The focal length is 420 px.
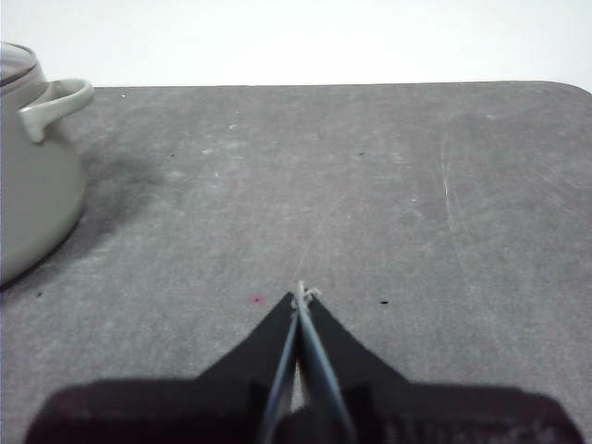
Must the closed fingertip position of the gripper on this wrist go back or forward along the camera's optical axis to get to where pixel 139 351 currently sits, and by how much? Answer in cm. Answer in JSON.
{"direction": "forward", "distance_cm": 13.6}

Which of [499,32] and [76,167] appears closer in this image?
[76,167]

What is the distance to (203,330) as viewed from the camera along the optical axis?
272 mm

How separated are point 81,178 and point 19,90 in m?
0.091

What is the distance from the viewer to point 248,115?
60.3 cm

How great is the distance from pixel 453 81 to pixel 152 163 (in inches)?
20.27

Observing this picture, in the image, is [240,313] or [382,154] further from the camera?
[382,154]

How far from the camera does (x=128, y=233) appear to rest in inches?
14.34

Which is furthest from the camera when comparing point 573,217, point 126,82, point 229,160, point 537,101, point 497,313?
point 126,82

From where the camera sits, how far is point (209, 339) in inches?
10.46

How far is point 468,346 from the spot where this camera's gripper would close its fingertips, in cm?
17.5

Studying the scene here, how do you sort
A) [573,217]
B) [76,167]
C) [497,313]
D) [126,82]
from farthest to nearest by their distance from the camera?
[126,82] → [573,217] → [76,167] → [497,313]

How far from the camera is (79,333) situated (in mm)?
272

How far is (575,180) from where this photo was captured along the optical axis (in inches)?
16.66

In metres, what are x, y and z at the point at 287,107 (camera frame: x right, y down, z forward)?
(-0.024, -0.170, 0.627)

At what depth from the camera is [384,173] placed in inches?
17.62

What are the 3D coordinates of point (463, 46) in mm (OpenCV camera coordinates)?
(259, -281, 676)

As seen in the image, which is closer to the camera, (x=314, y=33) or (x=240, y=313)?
(x=240, y=313)

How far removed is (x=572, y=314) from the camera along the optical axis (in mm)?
277

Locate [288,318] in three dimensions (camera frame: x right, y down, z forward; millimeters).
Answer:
(-4, 25, 107)

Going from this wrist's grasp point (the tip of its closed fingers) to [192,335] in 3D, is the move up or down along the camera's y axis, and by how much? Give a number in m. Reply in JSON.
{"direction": "down", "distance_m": 0.044}

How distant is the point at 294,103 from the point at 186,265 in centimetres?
39.5

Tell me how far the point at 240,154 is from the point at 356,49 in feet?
1.049

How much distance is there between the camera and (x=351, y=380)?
0.260 feet

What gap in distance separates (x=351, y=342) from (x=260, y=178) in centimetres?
36.2

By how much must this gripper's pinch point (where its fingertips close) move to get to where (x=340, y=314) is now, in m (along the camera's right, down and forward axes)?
(0.024, 0.034, 0.158)

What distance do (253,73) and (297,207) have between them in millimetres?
403
